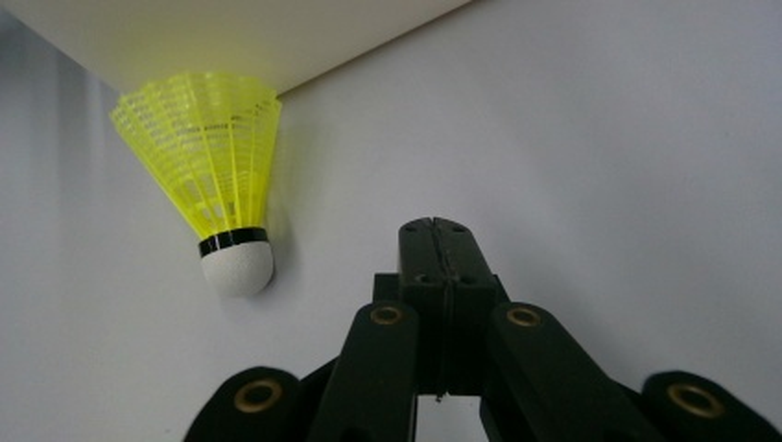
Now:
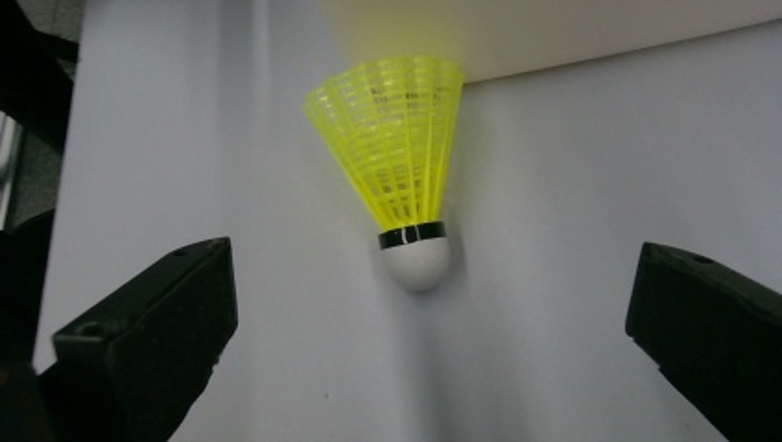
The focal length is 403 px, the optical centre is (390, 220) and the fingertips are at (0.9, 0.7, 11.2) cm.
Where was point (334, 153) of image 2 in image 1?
[149, 169]
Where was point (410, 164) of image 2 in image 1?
[213, 173]
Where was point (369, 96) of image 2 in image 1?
[163, 112]
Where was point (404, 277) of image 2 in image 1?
[219, 283]
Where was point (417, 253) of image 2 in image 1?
[232, 258]
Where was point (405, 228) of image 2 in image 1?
[217, 235]
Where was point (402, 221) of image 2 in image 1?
[216, 229]
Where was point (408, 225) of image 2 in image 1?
[220, 232]
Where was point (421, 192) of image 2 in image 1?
[231, 199]
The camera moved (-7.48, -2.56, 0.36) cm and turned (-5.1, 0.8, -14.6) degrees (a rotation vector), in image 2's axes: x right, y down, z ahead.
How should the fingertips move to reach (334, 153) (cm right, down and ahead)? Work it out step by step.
Same point in image 1: (149, 169)
Lens distortion: small
Corrected for the turn = (149, 169) rotated by (5.1, -0.8, 14.6) degrees = (162, 70)
Parallax in x = 162 - 334 = -172 px
Pixels from centre = 162 - 390 = -228 px
Depth = (focal length × move right - pixels from centre × move ahead) / parallax = (403 × (-7.48) - (-228) × 0.36) / (-172) = (-3014.44 - (-82.08)) / (-172) = -2932.36 / (-172) = 17.0 cm
Right of the camera = (x - centre x) × depth / focal length = (334 - 390) × 17.0 / 403 = -2.4 cm
Down from the camera = (y - centre y) × depth / focal length = (153 - 220) × 17.0 / 403 = -2.8 cm
From the fingertips = (right, down, depth) - fingertips = (-2.4, -2.8, 17.0) - (0.9, 0.7, 11.2) = (-3.3, -3.5, 5.8) cm
Between the fingers? no
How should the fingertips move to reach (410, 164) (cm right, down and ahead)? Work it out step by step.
Same point in image 1: (213, 173)
Lens distortion: small
Corrected for the turn = (213, 173) rotated by (5.1, -0.8, 14.6) degrees = (225, 91)
Parallax in x = 225 - 410 = -185 px
Pixels from centre = 225 - 390 = -165 px
Depth = (focal length × move right - pixels from centre × move ahead) / parallax = (403 × (-7.48) - (-165) × 0.36) / (-185) = (-3014.44 - (-59.4)) / (-185) = -2955.04 / (-185) = 16.0 cm
Right of the camera = (x - centre x) × depth / focal length = (410 - 390) × 16.0 / 403 = 0.8 cm
Down from the camera = (y - centre y) × depth / focal length = (164 - 220) × 16.0 / 403 = -2.2 cm
From the fingertips = (right, down, depth) - fingertips = (0.8, -2.2, 16.0) - (0.9, 0.7, 11.2) = (-0.1, -2.9, 4.8) cm
Between the fingers? no
